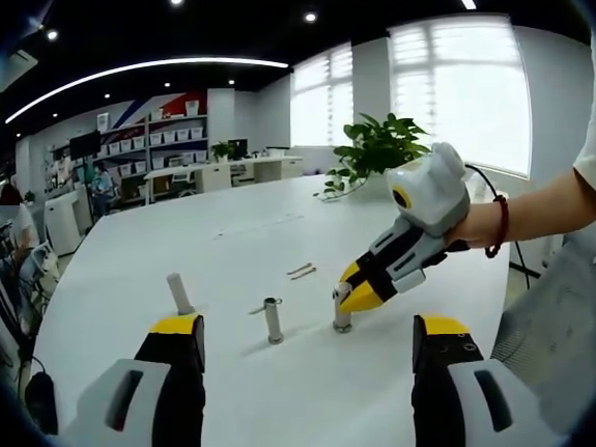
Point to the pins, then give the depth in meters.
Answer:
(272, 320), 0.222 meters

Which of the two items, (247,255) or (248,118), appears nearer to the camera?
(247,255)

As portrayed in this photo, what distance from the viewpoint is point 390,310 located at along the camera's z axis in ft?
0.898

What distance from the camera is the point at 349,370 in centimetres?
19.0

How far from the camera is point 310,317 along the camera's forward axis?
27.4cm

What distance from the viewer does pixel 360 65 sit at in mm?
2532

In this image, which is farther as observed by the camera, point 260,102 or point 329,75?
point 260,102

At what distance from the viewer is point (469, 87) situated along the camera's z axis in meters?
1.450

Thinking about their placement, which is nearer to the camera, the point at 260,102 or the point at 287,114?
the point at 287,114

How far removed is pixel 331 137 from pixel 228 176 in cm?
180.6

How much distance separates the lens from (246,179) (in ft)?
14.798

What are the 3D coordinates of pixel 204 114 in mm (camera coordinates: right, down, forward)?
(-2201, -2531, 4358)

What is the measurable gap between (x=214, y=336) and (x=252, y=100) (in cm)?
597.5

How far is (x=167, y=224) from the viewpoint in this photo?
61.9 cm

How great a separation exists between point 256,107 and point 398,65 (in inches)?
159.01

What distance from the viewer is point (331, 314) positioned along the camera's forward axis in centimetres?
27.7

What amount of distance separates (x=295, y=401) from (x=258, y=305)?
15.9 centimetres

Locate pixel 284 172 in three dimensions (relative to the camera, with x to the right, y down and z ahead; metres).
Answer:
(-0.220, -0.823, 3.497)
